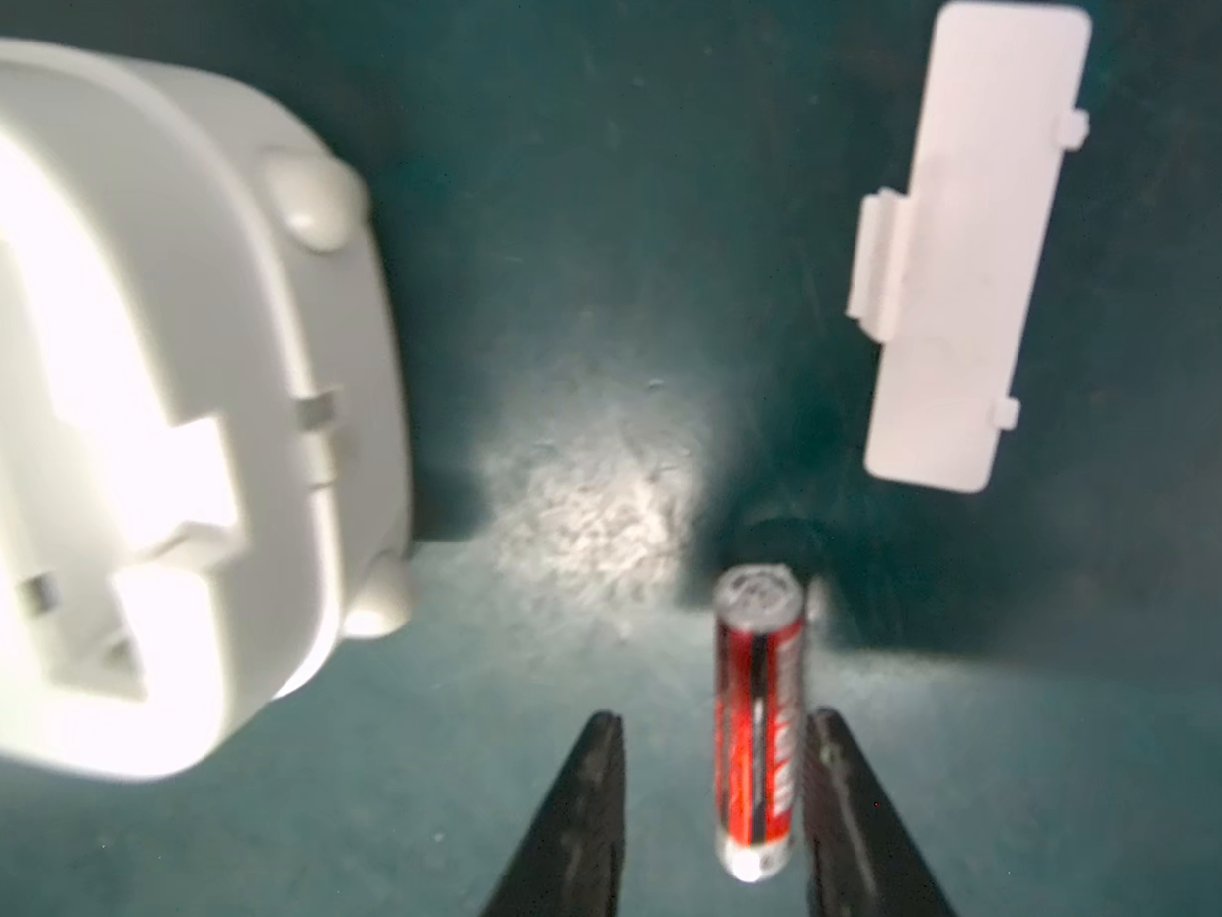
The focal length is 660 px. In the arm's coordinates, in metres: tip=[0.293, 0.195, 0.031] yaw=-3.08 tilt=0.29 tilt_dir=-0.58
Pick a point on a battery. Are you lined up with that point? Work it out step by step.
Battery: at (759, 720)
Spot straight below the gripper: (710, 711)
Offset right in the image ~ 0.008 m
Offset up in the image ~ 0.001 m
Image right, in the arm's axes = (cos(yaw), sin(yaw)) = (cos(-3.08), sin(-3.08)) = (-0.998, -0.062)
Image up, in the arm's axes = (-sin(yaw), cos(yaw)) = (0.062, -0.998)
Move = offset right * image right + offset up * image up = 0.008 * (-0.998, -0.062) + 0.001 * (0.062, -0.998) = (-0.008, -0.001) m
Goal = tip + move = (0.293, 0.195) + (-0.008, -0.001) = (0.285, 0.194) m
Distance to move = sqrt((-0.008)**2 + (-0.001)**2) = 0.008 m
Lined up (within 0.02 m)? 0.008 < 0.02, so yes
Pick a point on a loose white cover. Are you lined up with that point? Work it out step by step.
Loose white cover: at (964, 260)
Spot straight below the gripper: (710, 711)
Offset right in the image ~ 0.031 m
Offset up in the image ~ 0.064 m
Image right, in the arm's axes = (cos(yaw), sin(yaw)) = (cos(-3.08), sin(-3.08)) = (-0.998, -0.062)
Image up, in the arm's axes = (-sin(yaw), cos(yaw)) = (0.062, -0.998)
Move = offset right * image right + offset up * image up = 0.031 * (-0.998, -0.062) + 0.064 * (0.062, -0.998) = (-0.027, -0.066) m
Goal = tip + move = (0.293, 0.195) + (-0.027, -0.066) = (0.266, 0.129) m
Distance to move = sqrt((-0.027)**2 + (-0.066)**2) = 0.071 m
Lined up (within 0.02 m)? 0.071 >= 0.02, so no
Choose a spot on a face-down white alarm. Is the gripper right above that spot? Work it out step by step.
Face-down white alarm: at (39, 412)
Spot straight below the gripper: (710, 711)
Offset right in the image ~ -0.076 m
Offset up in the image ~ 0.049 m
Image right, in the arm's axes = (cos(yaw), sin(yaw)) = (cos(-3.08), sin(-3.08)) = (-0.998, -0.062)
Image up, in the arm's axes = (-sin(yaw), cos(yaw)) = (0.062, -0.998)
Move = offset right * image right + offset up * image up = -0.076 * (-0.998, -0.062) + 0.049 * (0.062, -0.998) = (0.079, -0.044) m
Goal = tip + move = (0.293, 0.195) + (0.079, -0.044) = (0.372, 0.151) m
Distance to move = sqrt(0.079**2 + (-0.044)**2) = 0.090 m
Lined up (within 0.02 m)? 0.090 >= 0.02, so no
